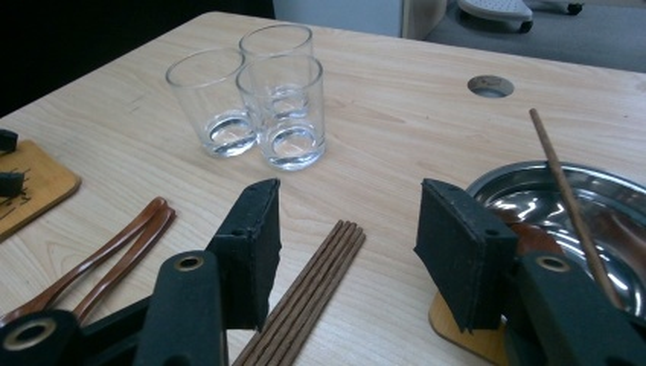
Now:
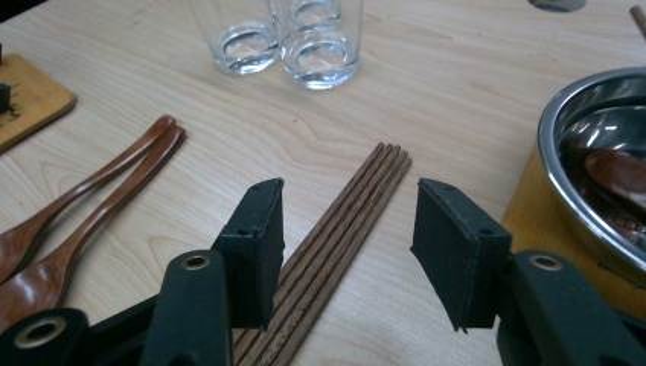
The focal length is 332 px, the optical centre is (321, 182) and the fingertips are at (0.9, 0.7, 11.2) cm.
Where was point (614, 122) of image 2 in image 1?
[529, 202]
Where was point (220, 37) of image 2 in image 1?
[207, 125]
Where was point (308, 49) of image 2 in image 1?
[283, 134]
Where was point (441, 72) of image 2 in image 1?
[393, 153]
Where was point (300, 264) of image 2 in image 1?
[268, 333]
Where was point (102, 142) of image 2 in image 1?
[102, 222]
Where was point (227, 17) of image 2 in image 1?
[214, 107]
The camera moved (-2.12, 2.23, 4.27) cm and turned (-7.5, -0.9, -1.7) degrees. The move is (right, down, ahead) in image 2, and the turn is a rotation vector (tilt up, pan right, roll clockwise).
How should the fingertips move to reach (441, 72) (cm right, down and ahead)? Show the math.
In image 1: (393, 153)
Lens distortion: small
With the camera's turn undone = (393, 153) rotated by (7.5, 0.9, 1.7) degrees = (401, 111)
Parallax in x = 401 − 441 = -40 px
Pixels from centre = 401 − 321 = 80 px
Depth = (focal length × move right − pixels from centre × move ahead) / parallax = (332 × (-2.12) − 80 × 4.27) / (-40) = (-703.84 − 341.6) / (-40) = -1045.44 / (-40) = 26.1 cm
Right of the camera = (x − centre x) × depth / focal length = (441 − 321) × 26.1 / 332 = 9.4 cm
Down from the camera = (y − centre y) × depth / focal length = (72 − 182) × 26.1 / 332 = -8.6 cm
Offset = (right, down, depth) − fingertips = (9.4, -8.6, 26.1) − (0.9, 0.7, 11.2) = (8.5, -9.3, 14.9) cm
Between the fingers? no
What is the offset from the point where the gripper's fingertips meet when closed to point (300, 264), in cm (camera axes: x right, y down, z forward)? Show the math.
In image 1: (268, 333)
Lens distortion: small
With the camera's turn undone = (268, 333) rotated by (7.5, 0.9, 1.7) degrees = (272, 281)
Parallax in x = 272 − 300 = -28 px
Pixels from centre = 272 − 321 = -49 px
Depth = (focal length × move right − pixels from centre × move ahead) / parallax = (332 × (-2.12) − (-49) × 4.27) / (-28) = (-703.84 − (-209.23)) / (-28) = -494.61 / (-28) = 17.7 cm
Right of the camera = (x − centre x) × depth / focal length = (300 − 321) × 17.7 / 332 = -1.1 cm
Down from the camera = (y − centre y) × depth / focal length = (264 − 182) × 17.7 / 332 = 4.4 cm
Offset = (right, down, depth) − fingertips = (-1.1, 4.4, 17.7) − (0.9, 0.7, 11.2) = (-2.0, 3.7, 6.5) cm
Between the fingers? no
